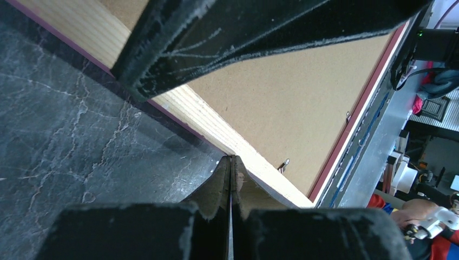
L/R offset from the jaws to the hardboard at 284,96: 4.5 cm right.
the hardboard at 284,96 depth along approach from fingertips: 6.5 cm.
